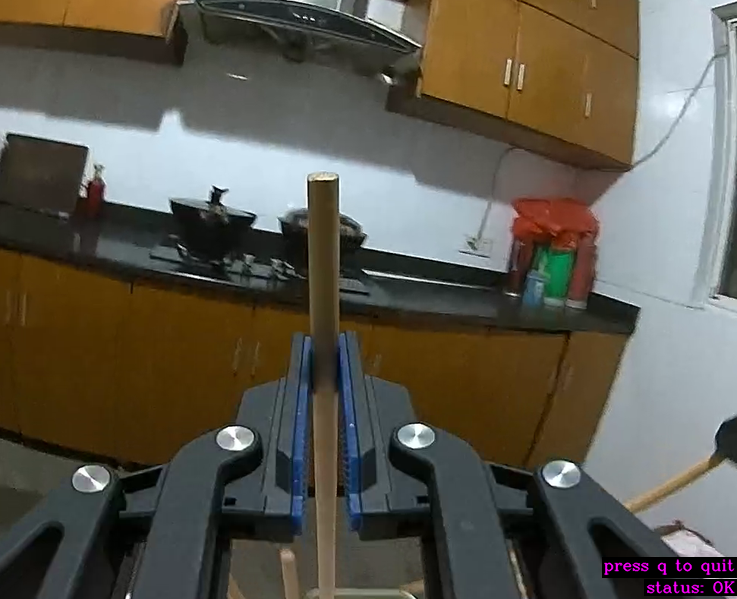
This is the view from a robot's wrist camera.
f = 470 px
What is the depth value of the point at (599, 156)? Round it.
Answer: 1.9 metres
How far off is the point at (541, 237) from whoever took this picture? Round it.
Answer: 2.0 metres
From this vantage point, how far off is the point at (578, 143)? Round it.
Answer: 1.8 metres
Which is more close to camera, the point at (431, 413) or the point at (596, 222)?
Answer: the point at (431, 413)
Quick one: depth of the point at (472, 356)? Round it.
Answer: 1.6 metres
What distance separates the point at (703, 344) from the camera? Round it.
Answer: 1.4 metres
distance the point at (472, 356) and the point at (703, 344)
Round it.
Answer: 0.9 metres
